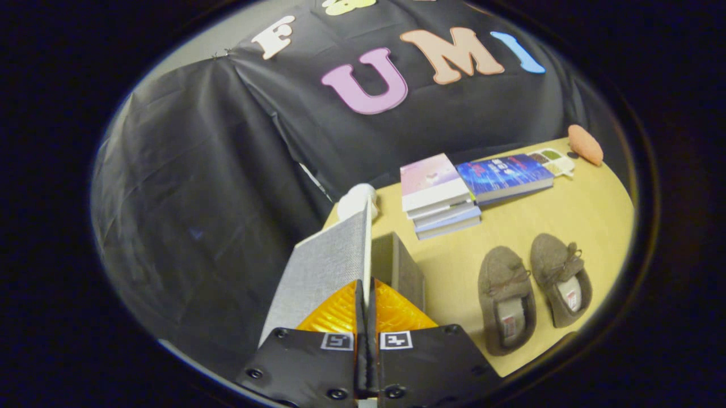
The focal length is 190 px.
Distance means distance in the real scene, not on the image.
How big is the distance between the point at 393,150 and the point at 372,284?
753mm

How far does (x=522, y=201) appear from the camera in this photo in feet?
1.190

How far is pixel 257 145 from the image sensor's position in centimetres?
65.5

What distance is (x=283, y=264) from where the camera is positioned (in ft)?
2.147

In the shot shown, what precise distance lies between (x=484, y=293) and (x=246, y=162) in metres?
0.878

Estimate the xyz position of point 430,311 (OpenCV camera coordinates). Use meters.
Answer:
(0.120, 0.222, 0.294)

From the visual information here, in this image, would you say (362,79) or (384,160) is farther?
(384,160)

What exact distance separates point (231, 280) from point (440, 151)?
0.987 m

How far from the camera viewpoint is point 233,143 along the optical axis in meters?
0.548

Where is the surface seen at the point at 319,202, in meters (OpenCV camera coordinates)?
(-0.248, -0.054, 0.913)

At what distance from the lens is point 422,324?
0.262 feet

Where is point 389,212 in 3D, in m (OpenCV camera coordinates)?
(0.070, 0.003, 0.599)

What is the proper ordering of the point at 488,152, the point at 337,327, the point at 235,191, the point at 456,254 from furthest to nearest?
1. the point at 488,152
2. the point at 235,191
3. the point at 456,254
4. the point at 337,327

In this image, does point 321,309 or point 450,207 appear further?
point 450,207

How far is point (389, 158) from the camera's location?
0.807 meters

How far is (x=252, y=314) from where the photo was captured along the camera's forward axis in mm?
448

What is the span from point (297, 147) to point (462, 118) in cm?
75.9

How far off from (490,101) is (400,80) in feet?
1.239

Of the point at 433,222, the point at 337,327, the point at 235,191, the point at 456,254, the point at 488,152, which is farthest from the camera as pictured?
the point at 488,152

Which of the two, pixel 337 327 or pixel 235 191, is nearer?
pixel 337 327

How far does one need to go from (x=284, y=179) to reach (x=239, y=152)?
25.3 cm

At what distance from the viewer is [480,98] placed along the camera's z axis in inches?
19.72

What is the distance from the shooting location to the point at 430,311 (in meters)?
0.296
